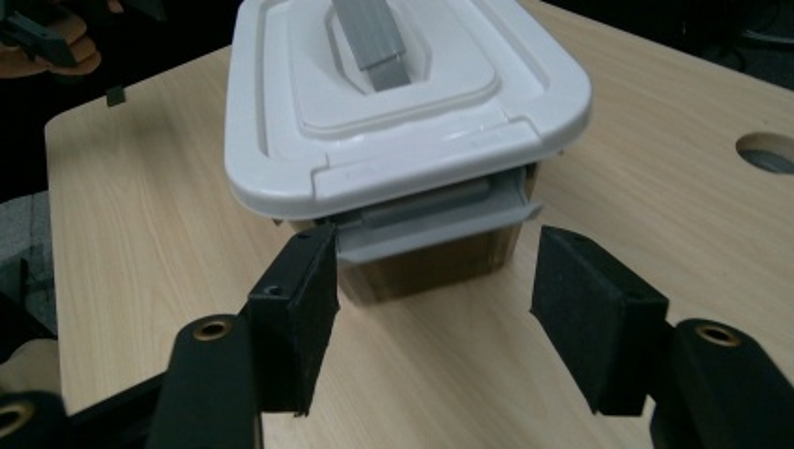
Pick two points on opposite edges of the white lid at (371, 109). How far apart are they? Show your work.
Physical size ~ 17.2 cm
Opposite edges: (227, 109), (588, 109)
Size in the image = 588 - 227 = 361 px
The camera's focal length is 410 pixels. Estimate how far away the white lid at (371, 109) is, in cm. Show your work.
Distance from the camera = focal length * physical size / size in the image = 410 * 17.2 / 361 = 19.5 cm
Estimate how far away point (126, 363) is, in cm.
27.1
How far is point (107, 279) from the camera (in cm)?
32.0
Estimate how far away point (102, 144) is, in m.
0.45
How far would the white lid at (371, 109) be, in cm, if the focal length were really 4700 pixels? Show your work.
Distance from the camera = focal length * physical size / size in the image = 4700 * 17.2 / 361 = 223.9 cm
